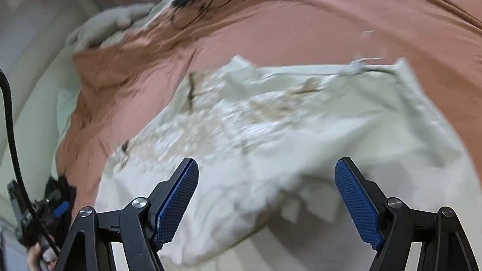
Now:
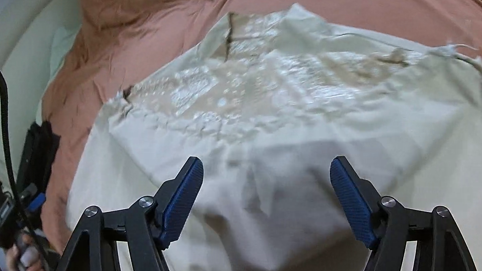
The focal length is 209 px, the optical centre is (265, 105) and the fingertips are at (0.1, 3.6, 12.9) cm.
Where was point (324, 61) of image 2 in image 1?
[252, 104]
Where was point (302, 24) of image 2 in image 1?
[238, 74]
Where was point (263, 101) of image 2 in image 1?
[210, 143]
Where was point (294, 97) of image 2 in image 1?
[228, 138]
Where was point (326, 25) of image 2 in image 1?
[257, 70]
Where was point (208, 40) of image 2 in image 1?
[176, 98]
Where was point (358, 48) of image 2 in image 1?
[280, 86]
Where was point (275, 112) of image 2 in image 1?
[214, 151]
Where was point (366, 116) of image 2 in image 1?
[271, 145]
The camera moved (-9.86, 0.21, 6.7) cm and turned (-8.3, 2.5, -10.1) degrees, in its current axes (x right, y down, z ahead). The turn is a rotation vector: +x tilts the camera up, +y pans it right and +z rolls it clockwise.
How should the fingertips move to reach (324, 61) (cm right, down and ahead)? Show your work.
Match in image 1: (252, 104)
Lens distortion: small
With the camera's turn undone = (252, 104) rotated by (8.3, -2.5, 10.1) degrees = (246, 70)
Shift in x = 246 - 324 = -78 px
Pixels from centre = 246 - 265 = -19 px
Depth = (focal length * move right - pixels from centre * move ahead) / shift = (209 * (-9.86) - (-19) * 6.7) / (-78) = (-2060.74 - (-127.3)) / (-78) = -1933.44 / (-78) = 24.8 cm
Right of the camera: about 7.3 cm
Down from the camera: about -5.4 cm
Offset = (right, down, depth) - fingertips = (7.3, -5.4, 24.8) - (0.1, 3.6, 12.9) = (7.2, -9.0, 11.9) cm
Is that point where the fingertips would close? no
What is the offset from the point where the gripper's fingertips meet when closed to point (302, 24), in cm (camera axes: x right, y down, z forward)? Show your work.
Match in image 1: (238, 74)
Lens distortion: small
With the camera's turn undone = (238, 74) rotated by (8.3, -2.5, 10.1) degrees = (236, 37)
Shift in x = 236 - 302 = -66 px
Pixels from centre = 236 - 265 = -29 px
Depth = (focal length * move right - pixels from centre * move ahead) / shift = (209 * (-9.86) - (-29) * 6.7) / (-66) = (-2060.74 - (-194.3)) / (-66) = -1866.44 / (-66) = 28.3 cm
Right of the camera: about 5.4 cm
Down from the camera: about -11.7 cm
Offset = (right, down, depth) - fingertips = (5.4, -11.7, 28.3) - (0.1, 3.6, 12.9) = (5.3, -15.3, 15.4) cm
Is that point where the fingertips would close? no
